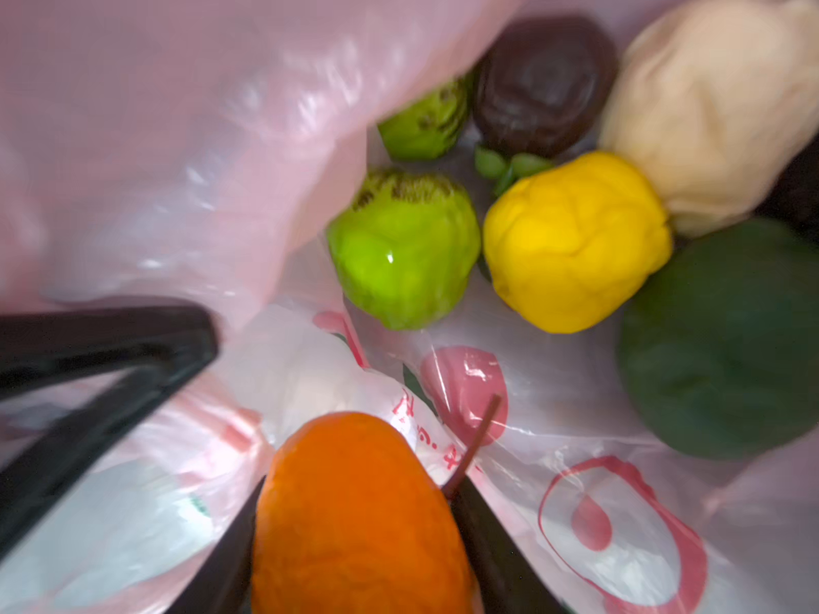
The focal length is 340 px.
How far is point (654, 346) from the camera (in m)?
0.132
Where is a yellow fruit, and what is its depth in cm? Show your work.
Pixel: (576, 233)
Edge pixels: (522, 179), (626, 300)
Apparent size = √((626 − 522)² + (300 − 179)²) = 160 px
True size ≈ 6.0 cm
Depth = focal length × true size ÷ apparent size = 340 × 6.0 ÷ 160 = 12.8 cm
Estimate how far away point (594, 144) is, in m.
0.154
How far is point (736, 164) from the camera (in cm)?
11.6
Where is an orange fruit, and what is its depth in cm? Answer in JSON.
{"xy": [357, 540], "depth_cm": 6.2}
